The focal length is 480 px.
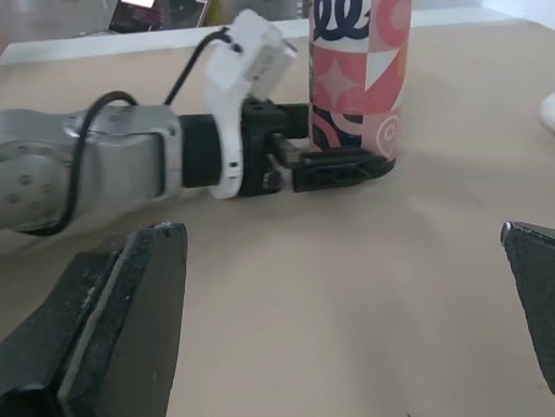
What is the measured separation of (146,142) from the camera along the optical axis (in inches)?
11.39

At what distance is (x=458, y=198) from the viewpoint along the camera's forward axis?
327mm

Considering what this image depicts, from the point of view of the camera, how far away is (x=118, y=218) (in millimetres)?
321

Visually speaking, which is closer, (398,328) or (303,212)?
(398,328)

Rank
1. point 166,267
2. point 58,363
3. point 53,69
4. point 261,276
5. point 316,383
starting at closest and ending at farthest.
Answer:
1. point 58,363
2. point 166,267
3. point 316,383
4. point 261,276
5. point 53,69

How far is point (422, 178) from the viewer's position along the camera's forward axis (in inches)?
13.80

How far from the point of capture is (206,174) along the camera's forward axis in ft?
1.032

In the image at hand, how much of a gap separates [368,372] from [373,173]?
6.32 inches

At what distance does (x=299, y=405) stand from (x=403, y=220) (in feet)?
0.483

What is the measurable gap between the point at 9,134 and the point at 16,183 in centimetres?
2.7

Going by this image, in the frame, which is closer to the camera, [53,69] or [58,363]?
[58,363]

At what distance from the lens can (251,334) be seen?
0.237 meters

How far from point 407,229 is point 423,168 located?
0.079 meters

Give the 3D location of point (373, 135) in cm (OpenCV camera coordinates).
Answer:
(6.7, -5.1, 33.6)

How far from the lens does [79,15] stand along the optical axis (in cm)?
109.6

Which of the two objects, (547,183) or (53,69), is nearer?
(547,183)

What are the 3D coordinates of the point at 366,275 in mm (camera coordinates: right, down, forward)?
(50, 37, 268)

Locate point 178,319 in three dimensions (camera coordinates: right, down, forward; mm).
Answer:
(-19, 21, 93)

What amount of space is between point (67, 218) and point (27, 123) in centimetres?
5.7

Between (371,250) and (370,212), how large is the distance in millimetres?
40

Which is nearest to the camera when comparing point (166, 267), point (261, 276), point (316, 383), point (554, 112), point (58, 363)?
point (58, 363)

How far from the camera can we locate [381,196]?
332 millimetres

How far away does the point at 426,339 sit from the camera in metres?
0.229
